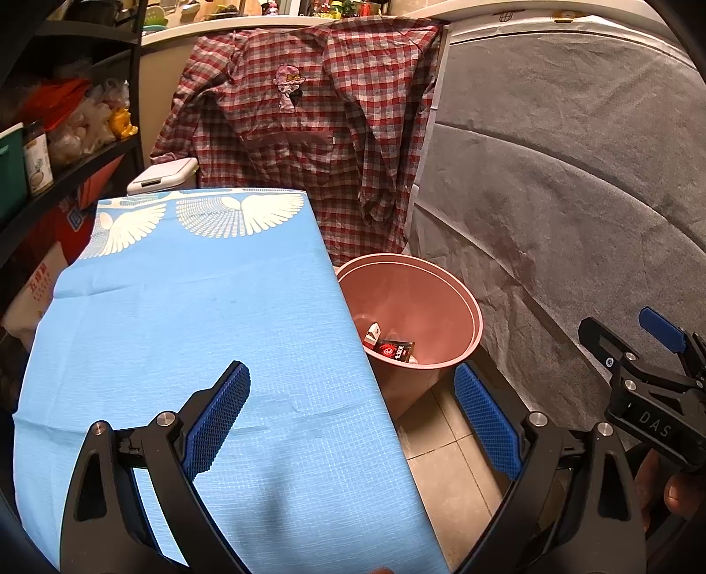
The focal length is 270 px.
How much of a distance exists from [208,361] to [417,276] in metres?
0.39

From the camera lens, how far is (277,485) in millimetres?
153

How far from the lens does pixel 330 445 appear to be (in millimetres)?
182

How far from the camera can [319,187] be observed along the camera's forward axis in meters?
0.75

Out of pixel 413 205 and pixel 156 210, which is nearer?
pixel 156 210

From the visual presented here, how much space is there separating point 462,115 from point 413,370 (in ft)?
1.44

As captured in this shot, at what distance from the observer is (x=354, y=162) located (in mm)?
667

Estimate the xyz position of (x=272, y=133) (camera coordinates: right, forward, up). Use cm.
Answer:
(-23.9, 67.8, 45.1)

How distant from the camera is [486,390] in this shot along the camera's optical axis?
83 millimetres

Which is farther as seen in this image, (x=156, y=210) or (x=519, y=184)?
(x=156, y=210)

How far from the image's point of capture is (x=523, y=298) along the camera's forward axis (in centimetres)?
33.7

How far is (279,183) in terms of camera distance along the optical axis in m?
0.79

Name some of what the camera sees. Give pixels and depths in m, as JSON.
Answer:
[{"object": "red checked shirt", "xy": [300, 133], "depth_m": 0.652}, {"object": "pink bin", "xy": [424, 287], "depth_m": 0.503}, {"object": "grey covered panel", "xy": [574, 199], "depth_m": 0.231}, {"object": "small red-and-white carton", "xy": [373, 331], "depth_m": 0.557}]

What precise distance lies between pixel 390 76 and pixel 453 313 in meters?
0.53

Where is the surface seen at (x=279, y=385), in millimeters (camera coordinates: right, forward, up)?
(-64, 218, -84)

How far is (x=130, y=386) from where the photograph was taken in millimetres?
183

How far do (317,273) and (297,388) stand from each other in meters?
0.16

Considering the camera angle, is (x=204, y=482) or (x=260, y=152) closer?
(x=204, y=482)
